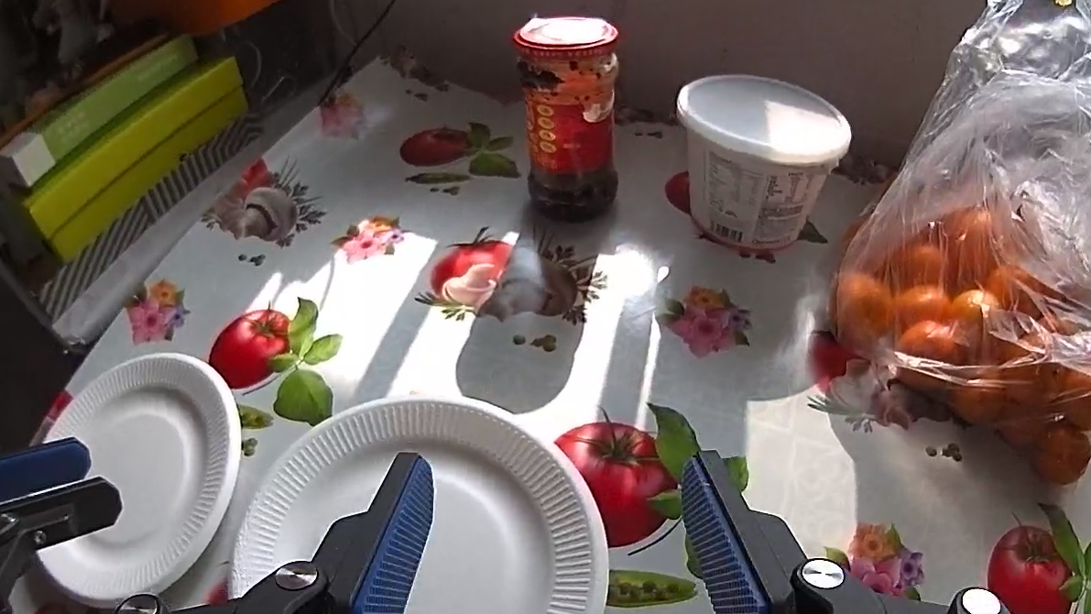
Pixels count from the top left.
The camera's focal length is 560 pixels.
What's the distance to the red-labelled jar from the camera position? Measure in mm. Leave out the unit. 311
gripper aperture needed for the red-labelled jar? Measure in mm. Leave out the unit. 57
